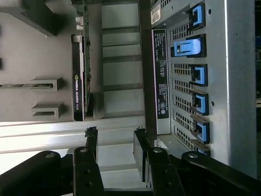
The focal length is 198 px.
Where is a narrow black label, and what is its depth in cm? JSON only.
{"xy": [161, 76], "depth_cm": 26.4}
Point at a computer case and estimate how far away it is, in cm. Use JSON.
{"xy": [225, 30], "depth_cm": 11.1}
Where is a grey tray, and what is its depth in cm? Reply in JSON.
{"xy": [20, 55], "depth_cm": 27.3}
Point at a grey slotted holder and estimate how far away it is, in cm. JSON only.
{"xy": [99, 105], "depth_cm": 27.9}
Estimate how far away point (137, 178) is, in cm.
29.2
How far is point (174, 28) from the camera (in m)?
0.233
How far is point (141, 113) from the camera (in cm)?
28.5
